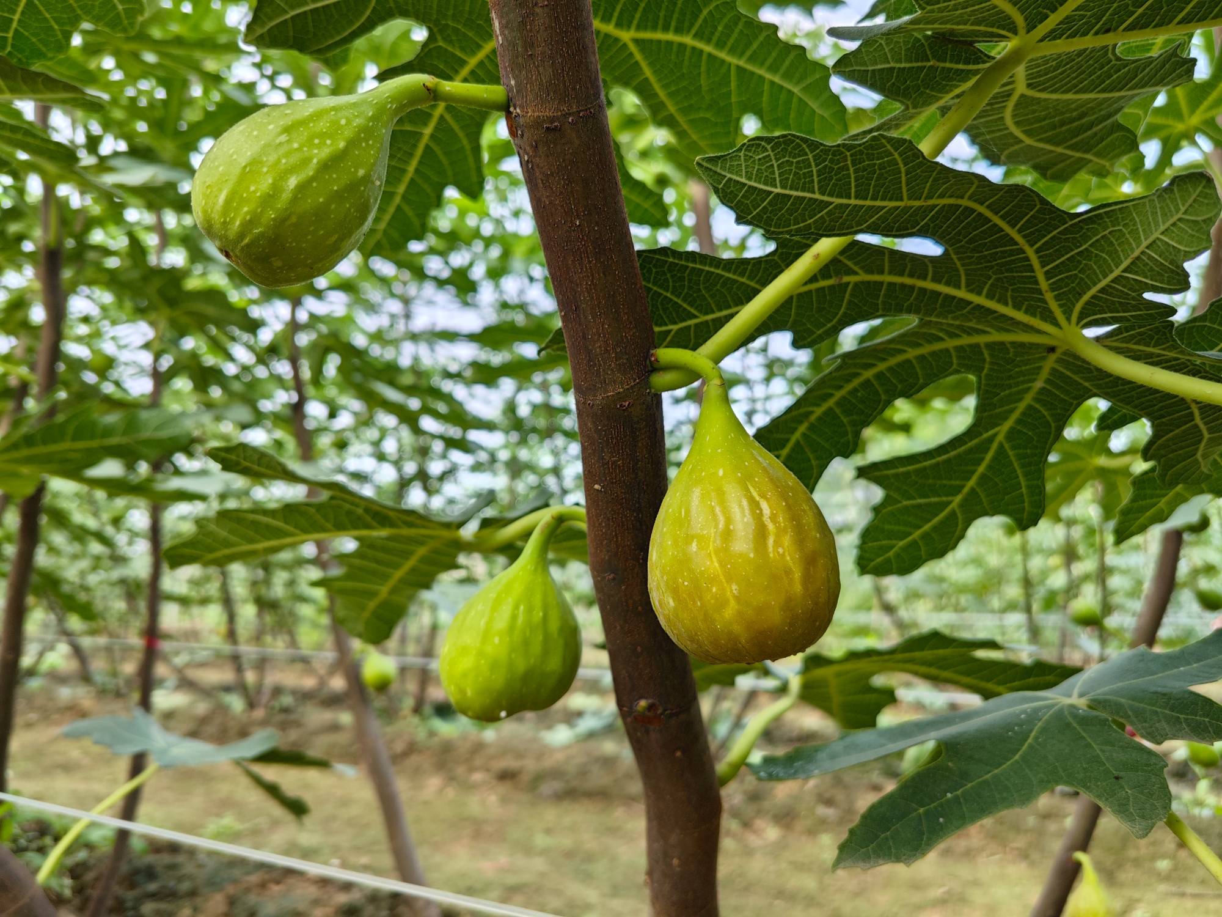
For a 80 millimeters opening, is the fig fruit at <737, 544> narrow enough? Write 1 for yes and 0 for no.
1
Which one is more in the foreground, the dark green leaf at <333, 516> or the fig fruit at <737, 544>?
the fig fruit
In three-dimensional space, how far apart are the fig fruit at <737, 544> and the dark green leaf at <333, 516>? In mm, please. A rough figure will do.
202 millimeters
how long is the fig fruit at <737, 544> actually, not in the image
In mm, please. A rough figure will do.
70 millimeters
